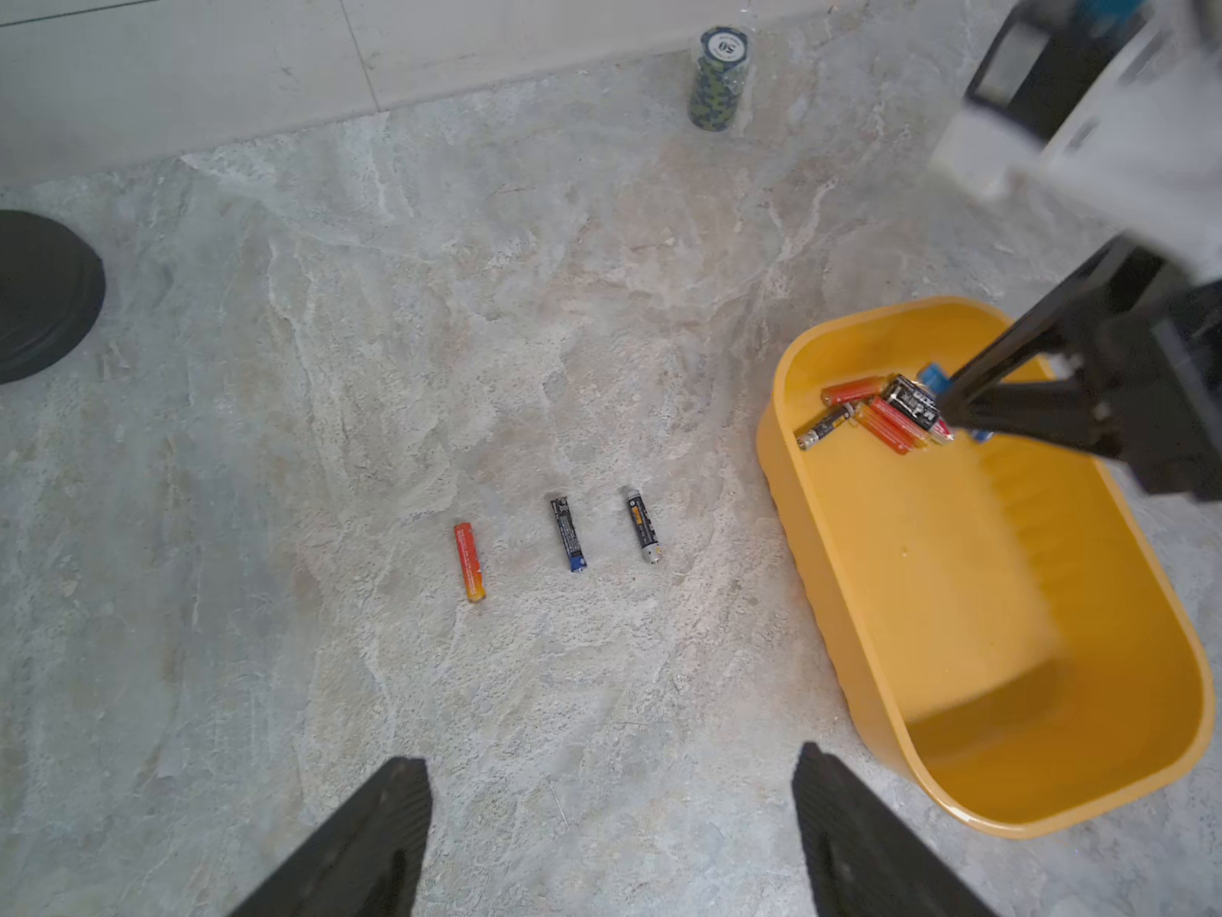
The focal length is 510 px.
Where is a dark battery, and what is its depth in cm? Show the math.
Location: (557, 504)
Edges: (557, 497), (579, 571)
Size in the image = sqrt((579 - 557)**2 + (571 - 497)**2) = 77 px
Physical size ~ 4.2 cm
Depth = focal length * physical size / size in the image = 510 * 4.2 / 77 = 27.8 cm
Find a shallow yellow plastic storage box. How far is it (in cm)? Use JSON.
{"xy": [1010, 638], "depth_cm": 30.3}
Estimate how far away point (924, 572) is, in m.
0.310
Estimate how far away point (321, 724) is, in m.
0.264
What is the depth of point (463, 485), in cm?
30.6
